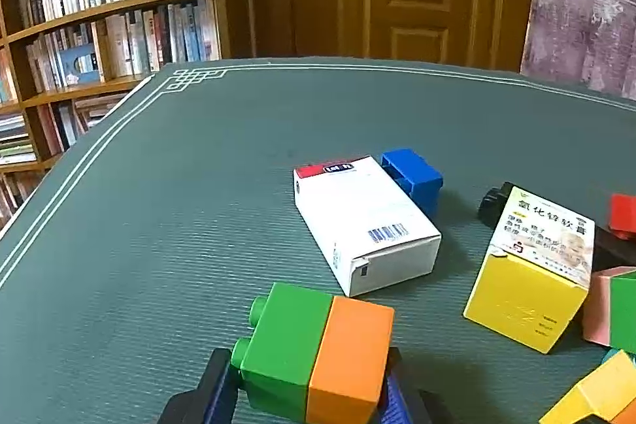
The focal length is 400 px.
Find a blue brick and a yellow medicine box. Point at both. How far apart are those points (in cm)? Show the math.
Blue brick: pixel (414, 177), depth ≈ 19.7 cm
Yellow medicine box: pixel (531, 278), depth ≈ 13.6 cm
Offset across the image ≈ 5.8 cm
Depth offset = 19.7 − 13.6 = 6.1 cm
Total distance = √(offset across the image² + depth offset²) = √(5.8² + 6.1²) = 8.4 cm
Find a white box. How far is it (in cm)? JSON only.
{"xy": [368, 232], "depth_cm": 17.5}
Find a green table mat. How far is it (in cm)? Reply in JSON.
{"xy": [152, 239], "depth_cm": 22.0}
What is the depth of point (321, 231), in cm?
19.3
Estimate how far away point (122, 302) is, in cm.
18.6
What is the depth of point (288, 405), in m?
0.11
